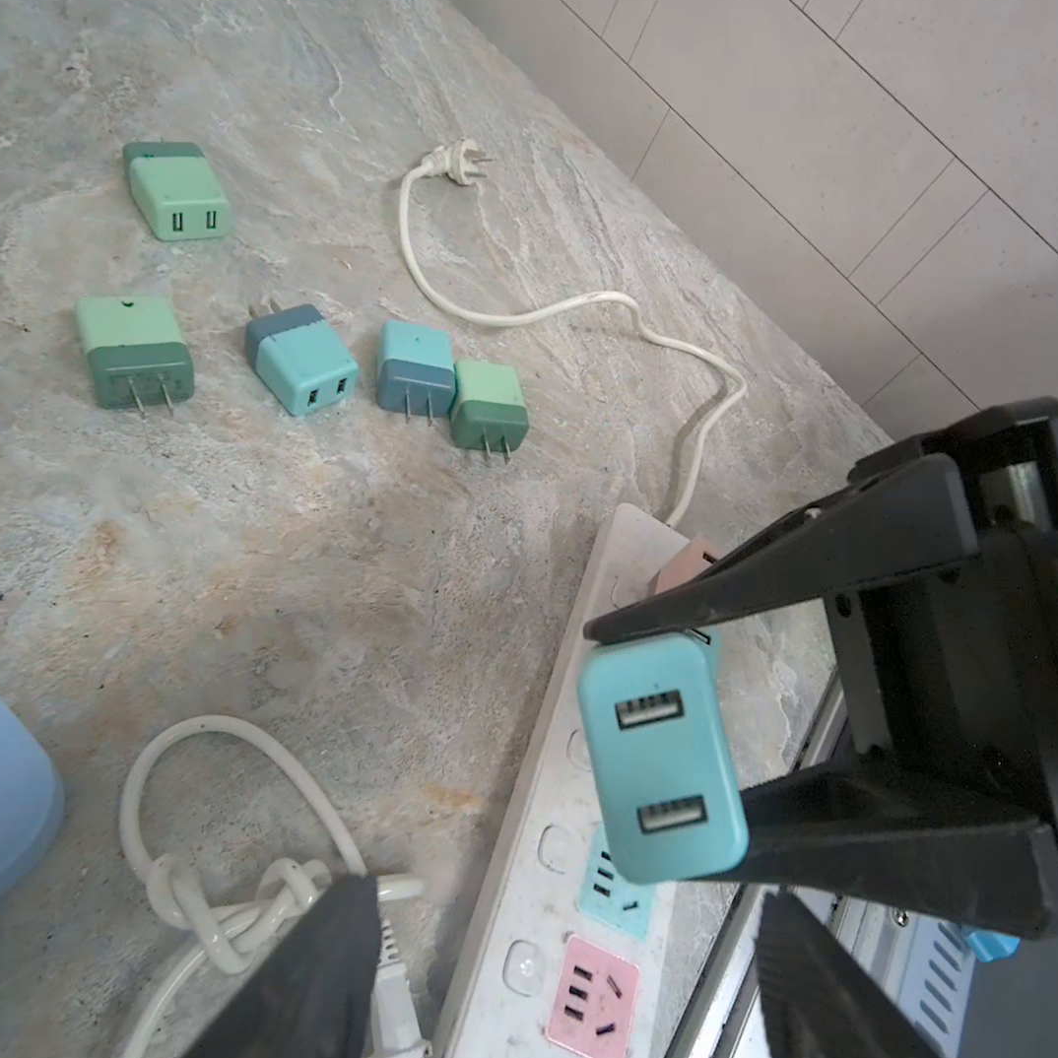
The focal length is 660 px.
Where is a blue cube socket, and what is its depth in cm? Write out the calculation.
Position in the image: (299, 360)
Opposite edges: (264, 383), (336, 333)
Span in pixels = √((336 - 264)² + (383 - 333)²) = 88 px
Physical span ≈ 4.5 cm
Depth = focal length · physical span / span in pixels = 660 · 4.5 / 88 = 33.8 cm
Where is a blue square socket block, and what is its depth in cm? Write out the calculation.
Position in the image: (647, 684)
Opposite edges: (592, 768), (728, 749)
Span in pixels = √((728 - 592)² + (768 - 749)²) = 137 px
Physical span ≈ 2.6 cm
Depth = focal length · physical span / span in pixels = 660 · 2.6 / 137 = 12.5 cm
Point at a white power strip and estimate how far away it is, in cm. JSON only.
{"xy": [510, 1000], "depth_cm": 24.4}
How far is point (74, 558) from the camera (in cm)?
28.0
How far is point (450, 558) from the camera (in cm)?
35.7
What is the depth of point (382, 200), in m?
0.474
